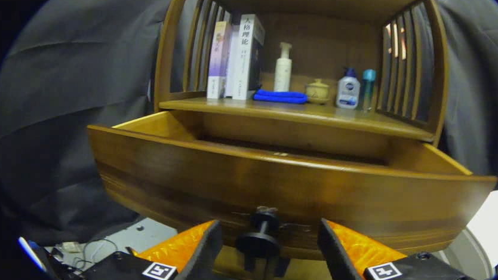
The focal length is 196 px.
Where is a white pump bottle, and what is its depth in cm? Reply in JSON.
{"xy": [282, 67], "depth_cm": 50.5}
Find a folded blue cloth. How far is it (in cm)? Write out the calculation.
Position in the image: (279, 97)
Edges: (253, 94), (307, 98)
Apparent size = sqrt((307 - 253)^2 + (98 - 94)^2) = 54 px
Physical size: about 13.4 cm
Distance from the camera = focal length * physical size / apparent size = 196 * 13.4 / 54 = 48.6 cm
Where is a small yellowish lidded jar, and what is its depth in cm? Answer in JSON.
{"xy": [318, 91], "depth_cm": 52.2}
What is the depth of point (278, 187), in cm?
14.1
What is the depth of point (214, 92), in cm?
45.2
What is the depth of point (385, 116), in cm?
47.3
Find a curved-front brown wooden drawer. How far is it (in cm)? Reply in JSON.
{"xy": [293, 187], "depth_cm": 13.9}
